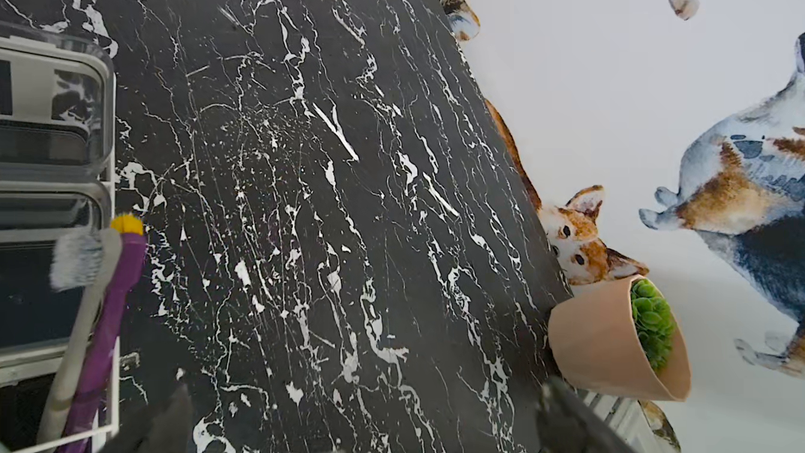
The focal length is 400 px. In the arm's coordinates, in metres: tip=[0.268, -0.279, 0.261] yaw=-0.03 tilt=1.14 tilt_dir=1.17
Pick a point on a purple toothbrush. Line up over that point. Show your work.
Purple toothbrush: pixel (134, 245)
Going straight down, the gripper lands at: (138, 422)
Error right in the image ≈ -0.050 m
Error up in the image ≈ 0.047 m
Image right, in the arm's axes = (cos(yaw), sin(yaw)) = (cos(-0.03), sin(-0.03)) = (1.000, -0.030)
Image up, in the arm's axes = (-sin(yaw), cos(yaw)) = (0.030, 1.000)
Move = error right × image right + error up × image up = -0.050 × (1.000, -0.030) + 0.047 × (0.030, 1.000) = (-0.049, 0.049) m
New position = tip + move = (0.268, -0.279) + (-0.049, 0.049) = (0.219, -0.230) m
Distance to move = √((-0.049)² + 0.049²) = 0.069 m
Lined up before the move (within 0.02 m)? 0.069 ≥ 0.02, so no
